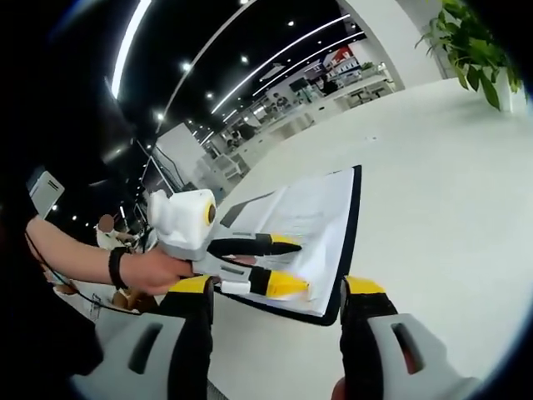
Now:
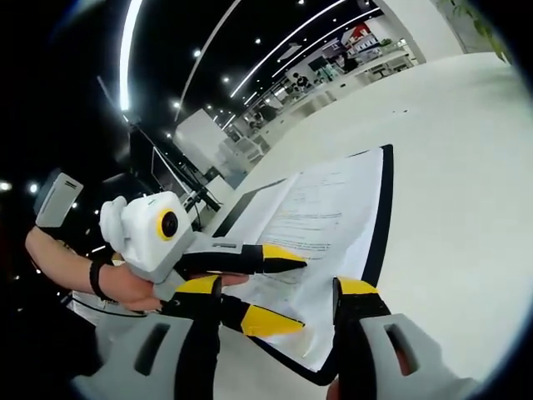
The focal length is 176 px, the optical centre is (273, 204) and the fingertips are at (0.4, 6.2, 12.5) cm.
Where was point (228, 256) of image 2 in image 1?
[246, 241]
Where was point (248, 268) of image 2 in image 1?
[260, 250]
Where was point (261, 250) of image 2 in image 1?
[270, 237]
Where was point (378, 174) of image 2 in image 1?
[349, 187]
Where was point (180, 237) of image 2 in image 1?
[213, 226]
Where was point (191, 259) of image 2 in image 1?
[217, 244]
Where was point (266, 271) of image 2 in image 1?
[272, 253]
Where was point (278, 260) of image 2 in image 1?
[283, 244]
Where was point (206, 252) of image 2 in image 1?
[229, 238]
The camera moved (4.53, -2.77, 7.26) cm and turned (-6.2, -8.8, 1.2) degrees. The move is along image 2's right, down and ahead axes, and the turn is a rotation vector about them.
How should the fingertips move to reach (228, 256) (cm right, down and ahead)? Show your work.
Match in image 1: (246, 241)
Lens distortion: small
Without the rotation = (246, 241) rotated by (6.2, 8.8, -1.2) degrees = (274, 221)
Parallax in x = 274 - 228 = 46 px
Pixels from centre = 274 - 273 = 1 px
Depth = (focal length * move right - pixels from centre * move ahead) / parallax = (176 * 4.53 - 1 * 7.26) / 46 = (797.28 - 7.26) / 46 = 790.02 / 46 = 17.2 cm
Right of the camera: about -4.6 cm
Down from the camera: about 5.4 cm
Offset = (right, down, depth) - fingertips = (-4.6, 5.4, 17.2) - (0.4, 6.2, 12.5) = (-5.0, -0.8, 4.7) cm
Between the fingers? no
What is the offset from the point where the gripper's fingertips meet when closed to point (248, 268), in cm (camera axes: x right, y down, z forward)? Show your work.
Match in image 1: (260, 250)
Lens distortion: small
Without the rotation = (260, 250) rotated by (6.2, 8.8, -1.2) degrees = (288, 230)
Parallax in x = 288 - 248 = 40 px
Pixels from centre = 288 - 273 = 15 px
Depth = (focal length * move right - pixels from centre * move ahead) / parallax = (176 * 4.53 - 15 * 7.26) / 40 = (797.28 - 108.9) / 40 = 688.38 / 40 = 17.2 cm
Right of the camera: about -2.5 cm
Down from the camera: about 6.7 cm
Offset = (right, down, depth) - fingertips = (-2.5, 6.7, 17.2) - (0.4, 6.2, 12.5) = (-2.9, 0.5, 4.7) cm
Between the fingers? no
